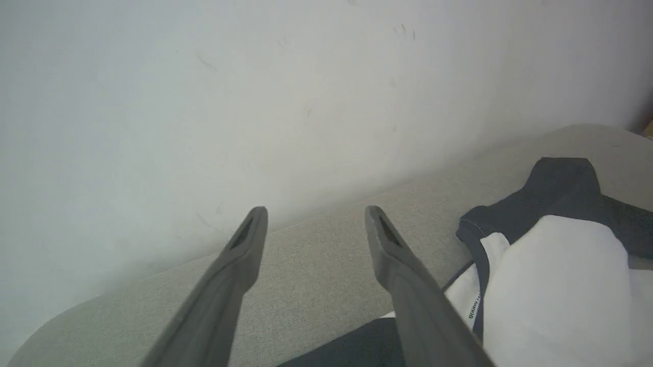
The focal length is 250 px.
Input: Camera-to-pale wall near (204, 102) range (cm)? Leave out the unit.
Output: 33.8
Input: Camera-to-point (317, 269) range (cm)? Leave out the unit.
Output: 31.4
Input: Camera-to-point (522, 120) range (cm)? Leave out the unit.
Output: 54.8
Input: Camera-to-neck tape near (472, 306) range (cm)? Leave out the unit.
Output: 24.8
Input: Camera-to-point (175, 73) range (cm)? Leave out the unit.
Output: 30.7
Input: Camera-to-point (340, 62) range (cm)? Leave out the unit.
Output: 35.8
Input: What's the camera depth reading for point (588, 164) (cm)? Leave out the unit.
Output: 32.2
